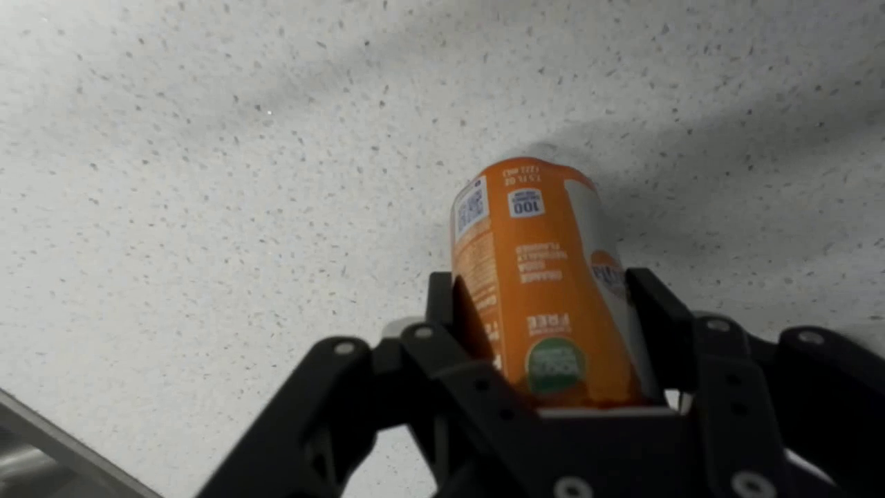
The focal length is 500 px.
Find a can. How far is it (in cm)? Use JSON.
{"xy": [536, 277], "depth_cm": 14.1}
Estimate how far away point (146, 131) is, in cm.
21.6
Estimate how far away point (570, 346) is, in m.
0.127
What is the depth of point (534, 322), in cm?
13.3
